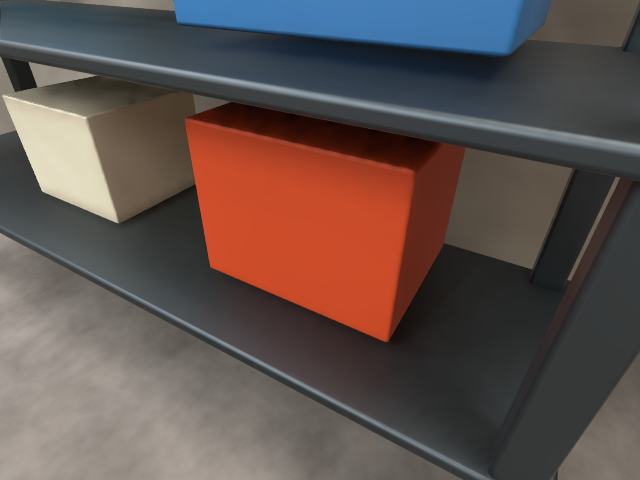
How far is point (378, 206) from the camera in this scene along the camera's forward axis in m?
0.517

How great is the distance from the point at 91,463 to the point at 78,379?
0.271 meters

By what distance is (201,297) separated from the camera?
756 millimetres

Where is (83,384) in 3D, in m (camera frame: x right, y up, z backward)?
(-0.658, -0.402, -1.105)

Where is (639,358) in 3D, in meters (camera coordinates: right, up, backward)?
(0.975, -0.362, -1.212)

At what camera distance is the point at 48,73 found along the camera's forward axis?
221.8 cm

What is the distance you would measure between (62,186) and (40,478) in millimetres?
685

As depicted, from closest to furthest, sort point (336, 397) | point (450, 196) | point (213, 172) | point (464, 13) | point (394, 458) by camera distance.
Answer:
point (464, 13) < point (336, 397) < point (213, 172) < point (450, 196) < point (394, 458)

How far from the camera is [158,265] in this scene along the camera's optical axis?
0.835 m

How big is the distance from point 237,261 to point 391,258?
0.311 m

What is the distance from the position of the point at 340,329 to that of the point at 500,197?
2.804ft

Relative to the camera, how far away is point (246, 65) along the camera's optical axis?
1.451 feet

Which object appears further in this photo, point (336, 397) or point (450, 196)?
point (450, 196)

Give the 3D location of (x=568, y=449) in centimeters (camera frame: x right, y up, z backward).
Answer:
(25.8, -21.8, -41.2)

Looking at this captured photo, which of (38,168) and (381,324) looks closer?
(381,324)

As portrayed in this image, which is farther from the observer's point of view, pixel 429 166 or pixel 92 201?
pixel 92 201

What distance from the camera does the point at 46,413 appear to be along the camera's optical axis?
103.2cm

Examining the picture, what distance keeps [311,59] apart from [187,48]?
17.8 cm

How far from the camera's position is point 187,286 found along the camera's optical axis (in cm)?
78.2

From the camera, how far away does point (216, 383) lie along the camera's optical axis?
1115mm

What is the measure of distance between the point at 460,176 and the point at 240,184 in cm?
91.4

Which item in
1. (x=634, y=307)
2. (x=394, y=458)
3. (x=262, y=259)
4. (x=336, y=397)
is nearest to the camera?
(x=634, y=307)

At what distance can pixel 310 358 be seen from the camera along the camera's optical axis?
0.642m
